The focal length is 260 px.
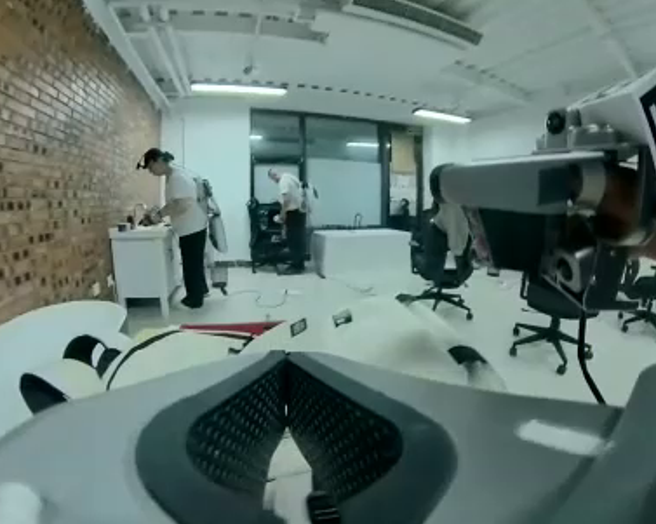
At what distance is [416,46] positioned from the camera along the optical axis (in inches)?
78.73

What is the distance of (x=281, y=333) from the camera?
0.419 metres

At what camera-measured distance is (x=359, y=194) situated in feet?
15.131

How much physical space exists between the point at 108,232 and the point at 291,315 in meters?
1.780

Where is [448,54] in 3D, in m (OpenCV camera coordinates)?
(1.305, -2.013, 2.116)

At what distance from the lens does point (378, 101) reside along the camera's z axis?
406.0cm

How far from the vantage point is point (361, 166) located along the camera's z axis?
178.64 inches

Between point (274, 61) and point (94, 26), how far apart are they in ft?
7.175

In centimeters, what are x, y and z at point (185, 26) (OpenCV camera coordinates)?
(-120.5, -209.4, 155.8)

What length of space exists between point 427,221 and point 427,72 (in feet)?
7.551

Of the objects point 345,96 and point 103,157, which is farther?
point 345,96

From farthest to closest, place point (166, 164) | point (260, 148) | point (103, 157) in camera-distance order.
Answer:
point (260, 148) > point (166, 164) > point (103, 157)

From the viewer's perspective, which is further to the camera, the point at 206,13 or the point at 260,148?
the point at 260,148

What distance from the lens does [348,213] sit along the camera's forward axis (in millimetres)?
4588

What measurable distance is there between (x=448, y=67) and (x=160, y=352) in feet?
12.904

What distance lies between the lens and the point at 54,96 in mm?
791

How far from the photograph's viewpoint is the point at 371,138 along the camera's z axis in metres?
4.508

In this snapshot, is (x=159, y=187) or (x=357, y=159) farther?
(x=357, y=159)

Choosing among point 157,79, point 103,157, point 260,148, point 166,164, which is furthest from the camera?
point 260,148

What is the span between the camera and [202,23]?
1610 millimetres

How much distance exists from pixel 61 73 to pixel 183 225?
1.470 meters

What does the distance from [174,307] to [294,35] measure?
9.591 ft

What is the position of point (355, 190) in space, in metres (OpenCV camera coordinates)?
(0.515, -1.254, 4.579)
